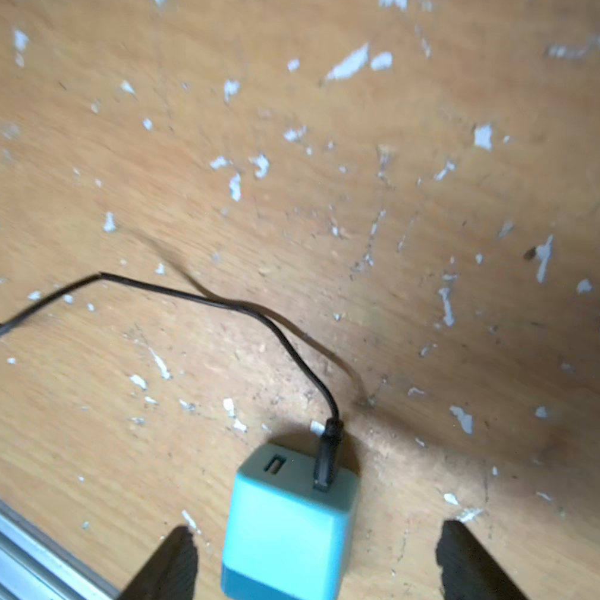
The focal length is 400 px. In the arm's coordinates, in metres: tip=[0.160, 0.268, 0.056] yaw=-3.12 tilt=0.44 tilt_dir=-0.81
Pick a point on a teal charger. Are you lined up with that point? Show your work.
Teal charger: pixel (286, 521)
Where the gripper would land: (351, 451)
Offset right in the image ≈ -0.015 m
Offset up in the image ≈ -0.013 m
Image right, in the arm's axes = (cos(yaw), sin(yaw)) = (cos(-3.12), sin(-3.12)) = (-1.000, -0.022)
Image up, in the arm's axes = (-sin(yaw), cos(yaw)) = (0.022, -1.000)
Move = offset right · image right + offset up · image up = -0.015 · (-1.000, -0.022) + (-0.013) · (0.022, -1.000) = (0.015, 0.013) m
New position = tip + move = (0.160, 0.268) + (0.015, 0.013) = (0.175, 0.281) m
Distance to move = √(0.015² + 0.013²) = 0.01985 m
Lined up (within 0.02 m)? 0.01985 < 0.02, so yes
